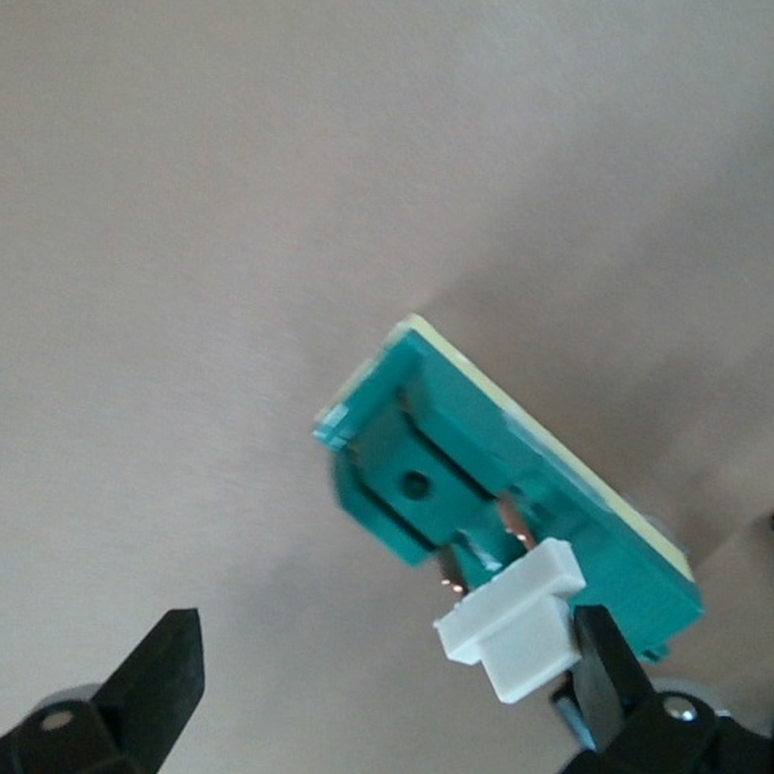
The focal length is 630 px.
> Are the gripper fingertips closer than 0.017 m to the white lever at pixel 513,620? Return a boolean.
false
